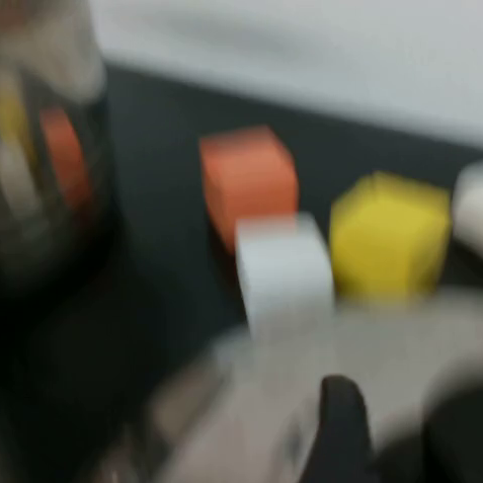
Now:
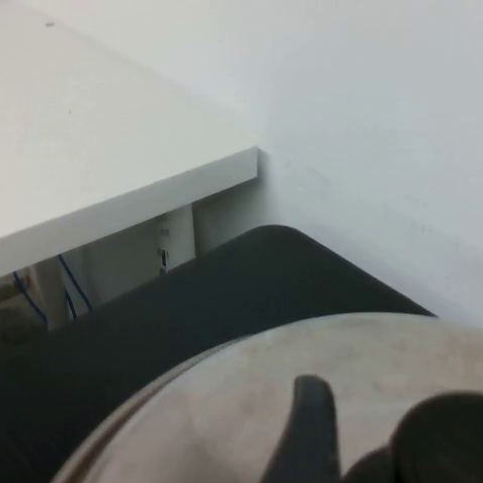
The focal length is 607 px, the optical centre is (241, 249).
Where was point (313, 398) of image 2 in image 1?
on the gripper
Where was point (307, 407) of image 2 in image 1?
on the gripper
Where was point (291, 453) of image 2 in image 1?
on the gripper
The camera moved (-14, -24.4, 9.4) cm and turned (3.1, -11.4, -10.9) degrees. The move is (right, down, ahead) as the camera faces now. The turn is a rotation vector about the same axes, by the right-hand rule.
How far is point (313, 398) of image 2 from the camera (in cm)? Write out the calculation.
Same point in image 1: it moves with the camera, so can't triangulate
Depth ≈ 10.6 cm
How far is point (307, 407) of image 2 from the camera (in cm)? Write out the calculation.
Same point in image 1: it moves with the camera, so can't triangulate
Depth ≈ 10.1 cm
